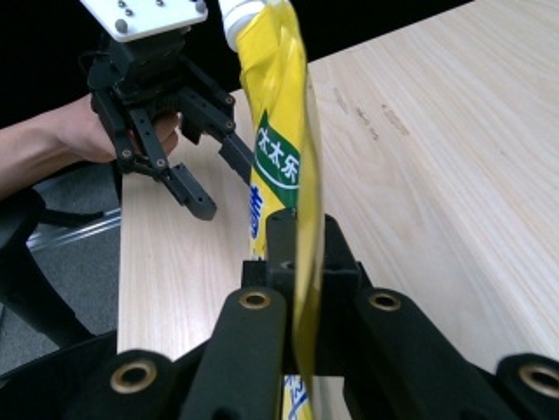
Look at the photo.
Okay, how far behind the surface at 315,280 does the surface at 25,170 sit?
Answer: 28.2 cm.
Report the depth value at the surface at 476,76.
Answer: 37.6 cm.
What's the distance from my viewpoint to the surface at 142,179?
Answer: 40.7 cm.
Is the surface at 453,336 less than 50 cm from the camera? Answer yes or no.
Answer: Yes.
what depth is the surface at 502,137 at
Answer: 32.6 cm.
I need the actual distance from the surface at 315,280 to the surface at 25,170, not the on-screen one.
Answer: 38.7 cm.
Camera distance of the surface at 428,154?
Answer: 33.4 cm.
